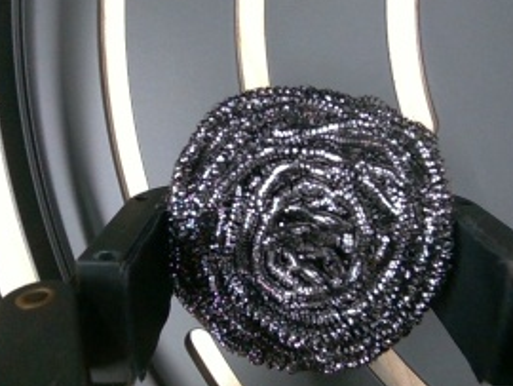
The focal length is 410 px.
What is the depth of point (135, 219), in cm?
8.0
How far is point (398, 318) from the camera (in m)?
0.07
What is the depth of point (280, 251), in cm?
6.5
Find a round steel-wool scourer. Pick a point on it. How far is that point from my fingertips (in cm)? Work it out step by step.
Where the fingertips would meet: pixel (288, 208), depth ≈ 11.2 cm
Round steel-wool scourer: pixel (310, 208), depth ≈ 6.3 cm
Forward = object depth - fingertip depth = 6.3 - 11.2 = -4.9 cm
Right of the fingertips ≈ 0.0 cm
Down from the fingertips ≈ -0.3 cm
Distance = sqrt(forward^2 + right^2 + down^2) = sqrt((-4.9)^2 + 0.0^2 + (-0.3)^2) = 4.9 cm
